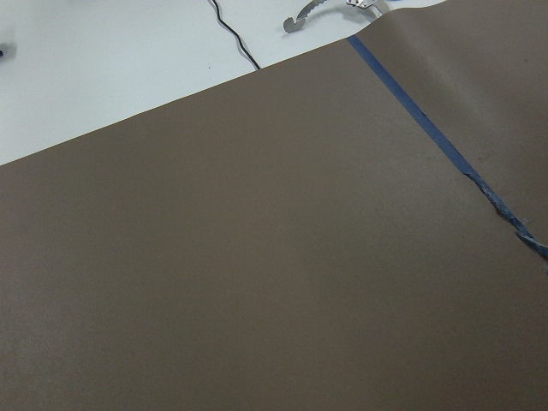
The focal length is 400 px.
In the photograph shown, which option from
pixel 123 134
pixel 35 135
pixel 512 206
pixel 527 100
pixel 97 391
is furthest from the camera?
pixel 35 135

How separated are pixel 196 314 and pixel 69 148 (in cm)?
22.2

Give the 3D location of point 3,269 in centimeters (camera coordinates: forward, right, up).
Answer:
(32.5, -22.2, -5.0)

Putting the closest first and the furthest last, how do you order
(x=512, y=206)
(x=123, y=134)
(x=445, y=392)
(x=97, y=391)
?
1. (x=445, y=392)
2. (x=97, y=391)
3. (x=512, y=206)
4. (x=123, y=134)

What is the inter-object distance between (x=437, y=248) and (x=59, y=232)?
303 mm

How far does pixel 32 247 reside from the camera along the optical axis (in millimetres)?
332

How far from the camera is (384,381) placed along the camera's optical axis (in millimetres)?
244

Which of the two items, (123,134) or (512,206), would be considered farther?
(123,134)

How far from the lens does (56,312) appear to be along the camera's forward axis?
29.8 cm

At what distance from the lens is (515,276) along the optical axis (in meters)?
0.266

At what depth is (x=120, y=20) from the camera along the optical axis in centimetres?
67.6

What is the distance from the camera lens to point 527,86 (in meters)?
0.349

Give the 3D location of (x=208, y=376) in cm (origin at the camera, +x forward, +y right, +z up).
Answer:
(26.0, -4.3, -11.0)

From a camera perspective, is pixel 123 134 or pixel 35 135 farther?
pixel 35 135

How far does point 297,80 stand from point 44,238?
270 mm

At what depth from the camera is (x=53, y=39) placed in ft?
2.204

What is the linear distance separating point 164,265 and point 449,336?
0.206m

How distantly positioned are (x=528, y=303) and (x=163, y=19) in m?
0.654

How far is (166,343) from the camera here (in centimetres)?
27.5

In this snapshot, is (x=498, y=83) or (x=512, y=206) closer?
(x=512, y=206)

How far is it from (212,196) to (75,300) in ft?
0.431

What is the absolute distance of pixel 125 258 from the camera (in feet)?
1.033

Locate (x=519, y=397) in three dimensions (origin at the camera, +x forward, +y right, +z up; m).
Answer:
(0.229, 0.142, -0.110)
